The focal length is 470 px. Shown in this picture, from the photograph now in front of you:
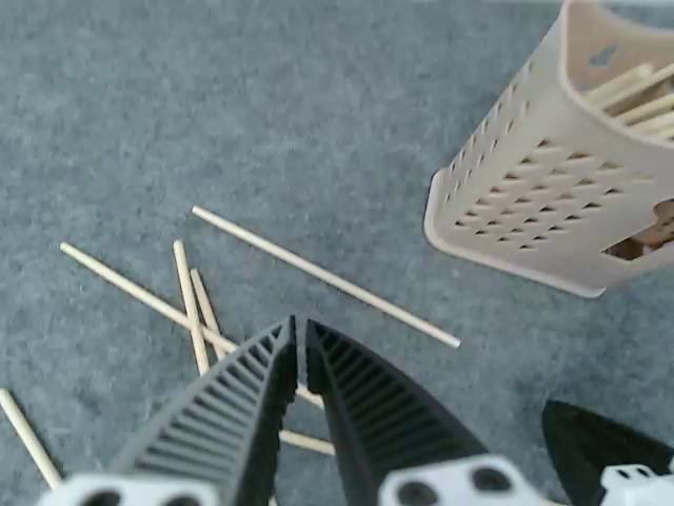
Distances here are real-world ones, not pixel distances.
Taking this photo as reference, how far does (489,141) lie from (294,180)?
5.39 inches

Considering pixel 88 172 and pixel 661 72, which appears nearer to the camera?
pixel 661 72

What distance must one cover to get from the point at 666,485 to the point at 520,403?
11.5 cm

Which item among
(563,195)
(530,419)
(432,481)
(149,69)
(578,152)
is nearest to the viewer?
(432,481)

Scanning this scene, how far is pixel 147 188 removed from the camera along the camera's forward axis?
31.4cm

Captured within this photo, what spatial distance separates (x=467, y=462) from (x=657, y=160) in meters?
0.20

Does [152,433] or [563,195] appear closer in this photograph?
[152,433]

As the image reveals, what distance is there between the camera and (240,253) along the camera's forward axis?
31.0 cm

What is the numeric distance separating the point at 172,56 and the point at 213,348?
0.23m

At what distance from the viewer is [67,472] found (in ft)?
0.79

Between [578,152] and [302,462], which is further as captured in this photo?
[302,462]

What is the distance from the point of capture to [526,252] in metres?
0.32

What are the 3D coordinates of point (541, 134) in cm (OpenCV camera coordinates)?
(9.7, -5.6, 22.4)

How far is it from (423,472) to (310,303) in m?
0.23

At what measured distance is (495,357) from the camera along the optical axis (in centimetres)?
31.9

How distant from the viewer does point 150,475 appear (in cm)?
7.7

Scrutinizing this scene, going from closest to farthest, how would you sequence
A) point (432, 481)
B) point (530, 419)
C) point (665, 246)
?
point (432, 481), point (665, 246), point (530, 419)

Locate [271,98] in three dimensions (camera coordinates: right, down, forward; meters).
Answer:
(-0.049, -0.120, 0.367)

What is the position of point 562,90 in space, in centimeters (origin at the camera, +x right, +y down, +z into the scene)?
(9.7, -7.0, 20.4)

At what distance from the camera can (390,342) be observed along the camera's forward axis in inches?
12.12

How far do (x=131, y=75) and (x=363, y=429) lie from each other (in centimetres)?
34.2

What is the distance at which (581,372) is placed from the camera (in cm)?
32.9

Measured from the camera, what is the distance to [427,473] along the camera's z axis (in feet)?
0.25
